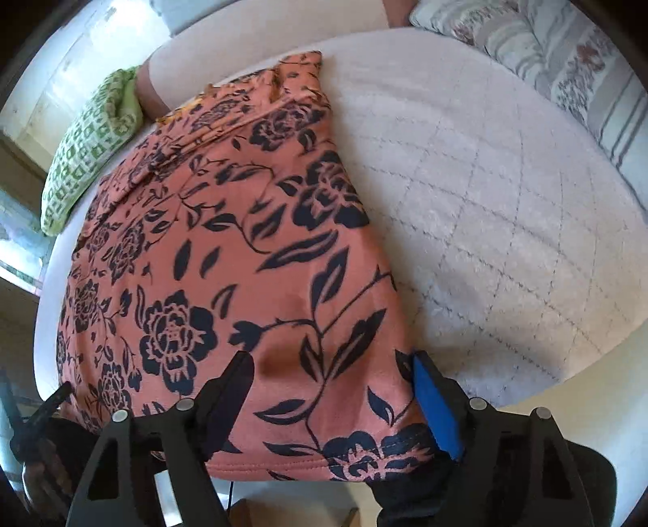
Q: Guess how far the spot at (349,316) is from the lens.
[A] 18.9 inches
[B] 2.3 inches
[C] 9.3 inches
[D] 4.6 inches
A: D
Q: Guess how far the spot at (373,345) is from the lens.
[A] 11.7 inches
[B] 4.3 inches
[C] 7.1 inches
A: B
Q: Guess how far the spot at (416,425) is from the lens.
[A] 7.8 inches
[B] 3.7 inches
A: B
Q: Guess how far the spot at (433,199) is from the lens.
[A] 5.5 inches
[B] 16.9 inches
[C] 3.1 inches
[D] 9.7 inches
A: A
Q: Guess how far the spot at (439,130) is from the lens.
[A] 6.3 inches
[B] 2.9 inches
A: A
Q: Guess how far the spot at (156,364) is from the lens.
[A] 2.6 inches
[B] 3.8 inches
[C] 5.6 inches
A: C
